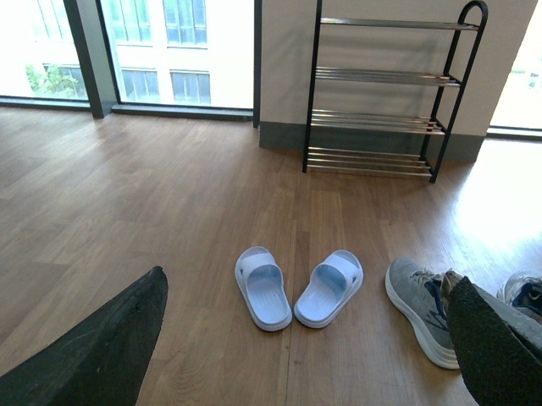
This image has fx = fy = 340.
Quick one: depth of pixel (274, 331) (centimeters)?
67.7
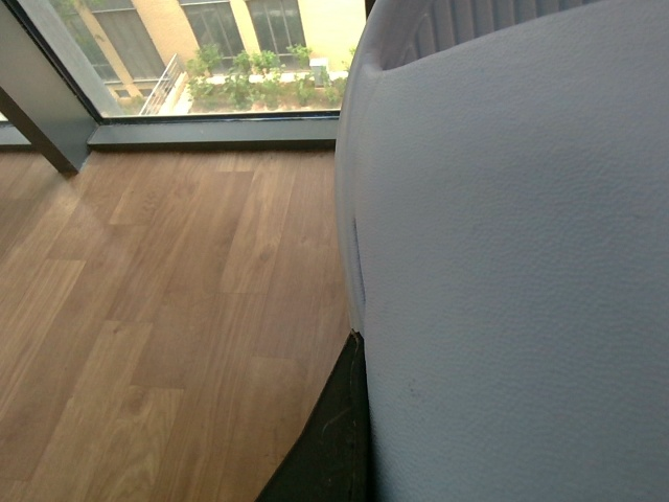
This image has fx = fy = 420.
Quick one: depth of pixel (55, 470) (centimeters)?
66.4
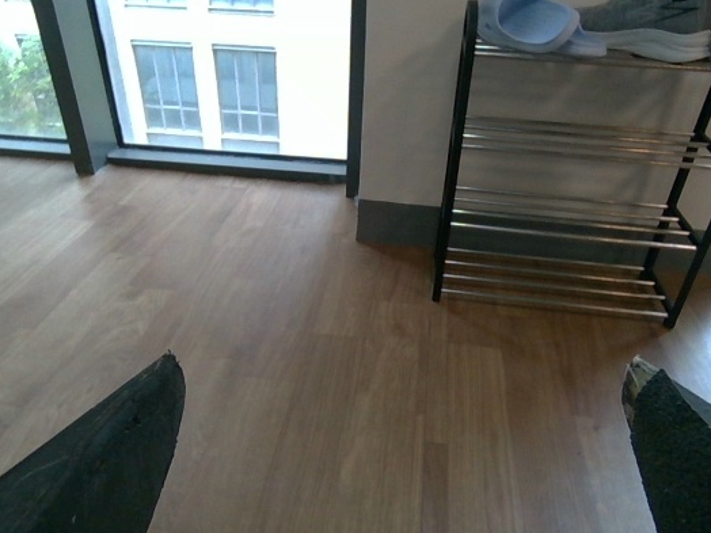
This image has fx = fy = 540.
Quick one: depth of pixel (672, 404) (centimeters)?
8.6
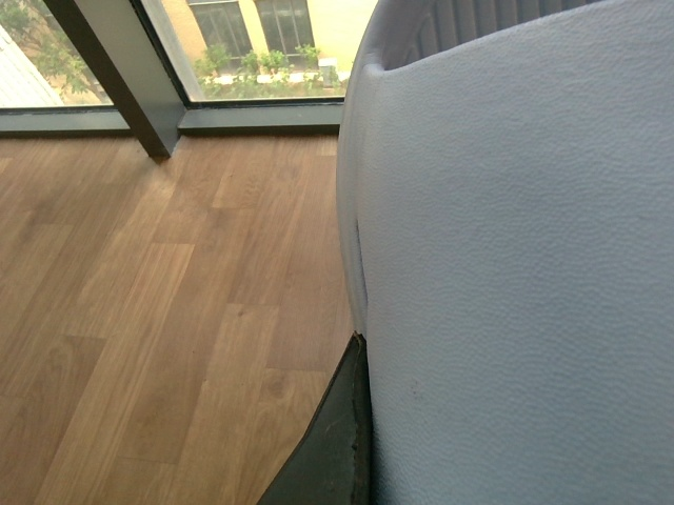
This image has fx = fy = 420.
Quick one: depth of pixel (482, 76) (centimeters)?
6.4
